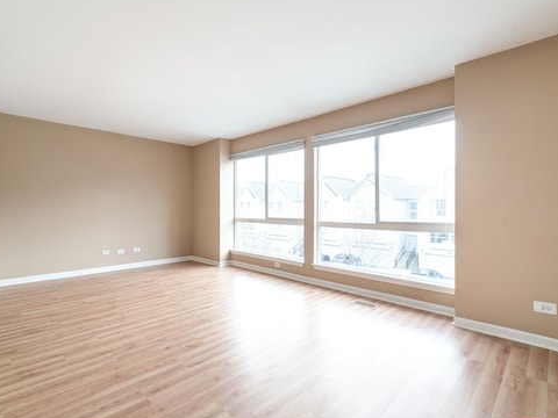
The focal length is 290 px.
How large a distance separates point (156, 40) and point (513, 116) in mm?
3541

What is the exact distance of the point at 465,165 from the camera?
319 cm

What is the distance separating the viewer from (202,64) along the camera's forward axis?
10.4 ft

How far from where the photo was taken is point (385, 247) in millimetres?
4155

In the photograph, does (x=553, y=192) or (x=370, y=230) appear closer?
(x=553, y=192)

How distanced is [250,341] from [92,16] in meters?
3.17

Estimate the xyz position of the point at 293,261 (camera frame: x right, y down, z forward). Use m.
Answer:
(0.25, 0.97, 5.25)

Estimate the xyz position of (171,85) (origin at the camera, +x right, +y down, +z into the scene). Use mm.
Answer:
(-1412, -1611, 3710)

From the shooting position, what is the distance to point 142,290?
14.4 feet

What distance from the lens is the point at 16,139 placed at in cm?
477

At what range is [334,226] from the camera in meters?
4.76

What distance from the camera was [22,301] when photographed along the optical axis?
3.82m

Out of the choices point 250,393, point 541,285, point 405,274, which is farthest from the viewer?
point 405,274

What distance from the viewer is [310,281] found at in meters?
4.94

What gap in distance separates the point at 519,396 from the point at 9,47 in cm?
520

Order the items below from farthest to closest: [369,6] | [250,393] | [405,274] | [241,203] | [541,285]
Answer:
[241,203] > [405,274] > [541,285] > [369,6] > [250,393]

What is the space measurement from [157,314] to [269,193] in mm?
3274

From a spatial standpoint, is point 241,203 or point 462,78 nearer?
point 462,78

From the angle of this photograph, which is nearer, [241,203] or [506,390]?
[506,390]

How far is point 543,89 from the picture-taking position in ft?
9.13

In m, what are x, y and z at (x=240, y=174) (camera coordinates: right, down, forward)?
(-0.92, -0.79, 6.61)

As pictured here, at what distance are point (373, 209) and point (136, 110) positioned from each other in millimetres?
4075

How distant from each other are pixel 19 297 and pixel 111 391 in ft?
10.9
